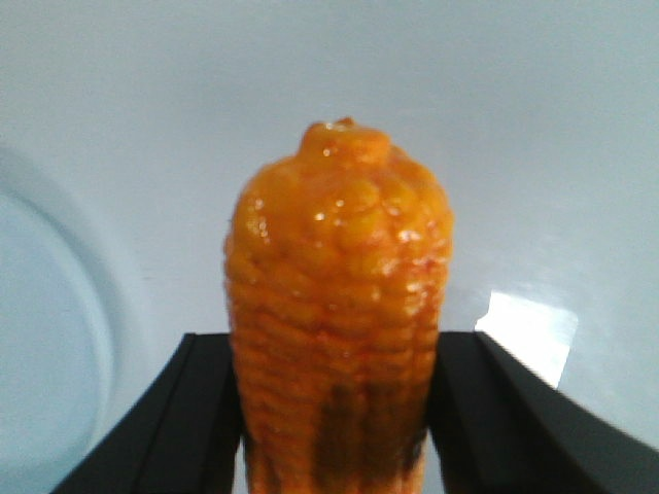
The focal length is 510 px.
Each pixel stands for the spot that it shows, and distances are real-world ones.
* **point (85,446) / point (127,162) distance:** 145 mm
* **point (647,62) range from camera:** 180 mm
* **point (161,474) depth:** 74 mm
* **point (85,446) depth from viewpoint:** 256 mm
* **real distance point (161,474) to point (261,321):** 28 mm
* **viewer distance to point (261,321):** 91 mm
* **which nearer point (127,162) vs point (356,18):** point (356,18)
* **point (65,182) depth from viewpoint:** 236 mm
